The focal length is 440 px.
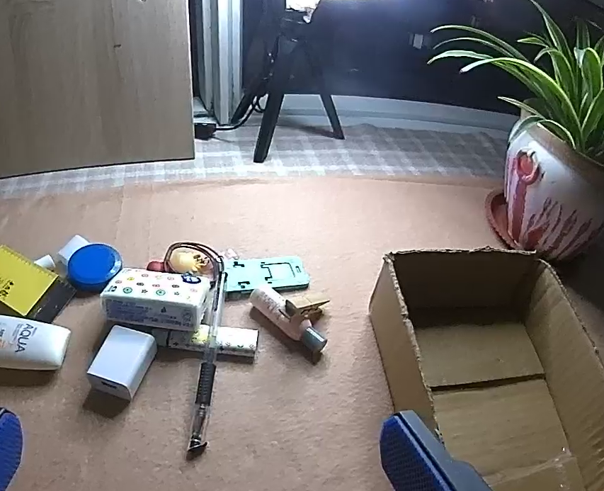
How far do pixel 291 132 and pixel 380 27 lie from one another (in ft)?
0.792

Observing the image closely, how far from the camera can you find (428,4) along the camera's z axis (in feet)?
2.060

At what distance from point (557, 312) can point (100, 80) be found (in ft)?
1.794

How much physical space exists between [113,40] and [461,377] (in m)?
0.504

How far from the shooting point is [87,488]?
0.758 ft

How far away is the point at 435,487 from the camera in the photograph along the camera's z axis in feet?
0.262

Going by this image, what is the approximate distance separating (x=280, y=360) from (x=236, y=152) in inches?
12.73

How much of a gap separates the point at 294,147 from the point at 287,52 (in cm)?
13.7

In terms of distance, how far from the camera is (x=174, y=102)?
1.651 feet

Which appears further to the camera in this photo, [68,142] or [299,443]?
[68,142]

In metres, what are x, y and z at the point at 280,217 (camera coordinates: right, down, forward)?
(-0.022, -0.029, 0.471)

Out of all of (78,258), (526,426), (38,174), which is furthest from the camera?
(38,174)

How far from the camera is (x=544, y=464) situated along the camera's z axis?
28.5cm

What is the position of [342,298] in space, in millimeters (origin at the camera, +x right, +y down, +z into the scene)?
(37, 47, 393)

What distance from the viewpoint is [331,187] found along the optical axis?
0.528 m

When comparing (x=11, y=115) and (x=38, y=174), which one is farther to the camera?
(x=38, y=174)

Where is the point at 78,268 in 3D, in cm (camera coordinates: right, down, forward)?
(-19.8, 1.8, 35.7)

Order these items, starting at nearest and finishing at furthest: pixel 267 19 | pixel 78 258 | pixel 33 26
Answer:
pixel 78 258 < pixel 33 26 < pixel 267 19

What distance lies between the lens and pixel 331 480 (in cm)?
26.8

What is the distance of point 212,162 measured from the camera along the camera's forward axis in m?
0.545

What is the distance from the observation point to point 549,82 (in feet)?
1.122

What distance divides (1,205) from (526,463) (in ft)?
1.975

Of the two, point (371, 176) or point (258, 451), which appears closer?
point (258, 451)
